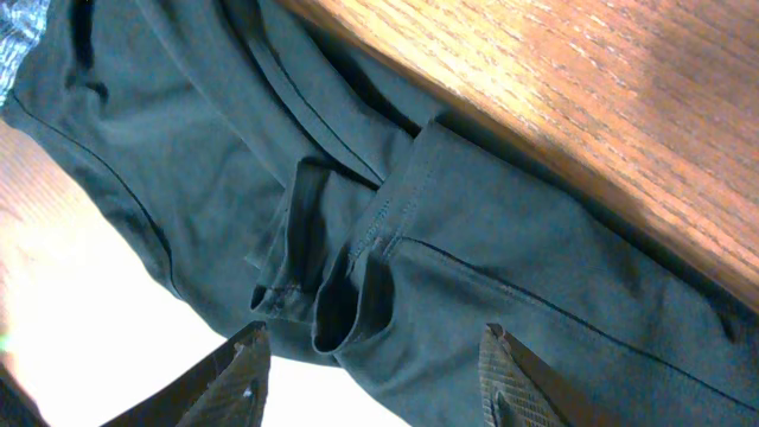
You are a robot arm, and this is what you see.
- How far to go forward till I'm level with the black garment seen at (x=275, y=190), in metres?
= 0.137
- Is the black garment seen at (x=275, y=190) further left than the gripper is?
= Yep.
